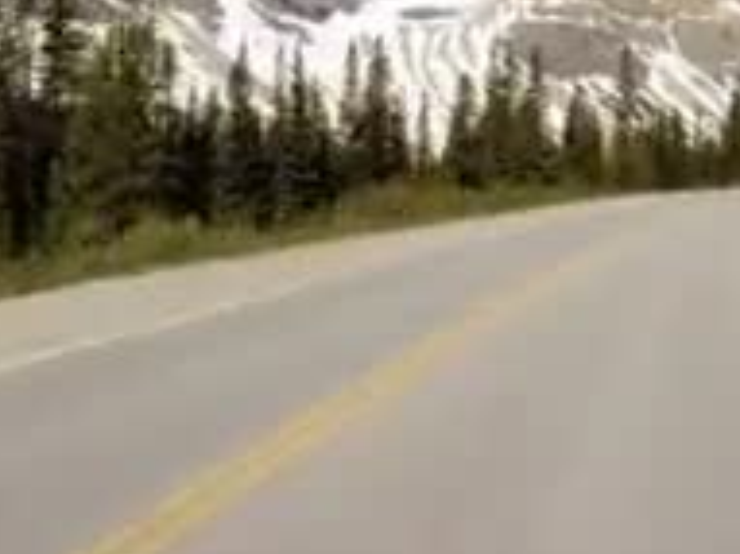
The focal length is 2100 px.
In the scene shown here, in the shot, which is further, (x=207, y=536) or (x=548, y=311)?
(x=548, y=311)

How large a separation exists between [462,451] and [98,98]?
223 feet

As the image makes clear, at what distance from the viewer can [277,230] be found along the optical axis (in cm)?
4994

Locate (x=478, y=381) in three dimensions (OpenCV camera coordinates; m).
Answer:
(0.90, 0.86, 17.45)

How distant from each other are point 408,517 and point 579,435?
3.58 metres

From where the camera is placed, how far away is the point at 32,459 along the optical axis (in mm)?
12649

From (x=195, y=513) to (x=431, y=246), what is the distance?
114ft

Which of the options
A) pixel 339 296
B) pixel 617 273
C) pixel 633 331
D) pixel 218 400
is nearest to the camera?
pixel 218 400

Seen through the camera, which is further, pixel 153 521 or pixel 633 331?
pixel 633 331

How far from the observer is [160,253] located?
3844cm

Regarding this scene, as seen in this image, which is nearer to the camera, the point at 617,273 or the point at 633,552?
the point at 633,552

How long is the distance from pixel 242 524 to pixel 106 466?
2.23 metres

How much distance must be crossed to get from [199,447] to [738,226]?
4526 centimetres

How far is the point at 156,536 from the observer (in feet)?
32.6

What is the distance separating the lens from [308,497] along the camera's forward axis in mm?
11158

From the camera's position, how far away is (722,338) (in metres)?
22.1

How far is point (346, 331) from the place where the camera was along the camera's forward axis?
22.7 metres

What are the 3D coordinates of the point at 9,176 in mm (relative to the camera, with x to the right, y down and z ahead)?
(-13400, -3823, 81411)

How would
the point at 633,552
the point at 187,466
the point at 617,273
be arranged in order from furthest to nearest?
1. the point at 617,273
2. the point at 187,466
3. the point at 633,552

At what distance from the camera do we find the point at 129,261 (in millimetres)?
36341

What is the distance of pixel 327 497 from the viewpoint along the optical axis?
11.2 meters

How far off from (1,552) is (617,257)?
30.5m

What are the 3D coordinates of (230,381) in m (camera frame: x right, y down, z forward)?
(-1.11, 0.84, 17.35)
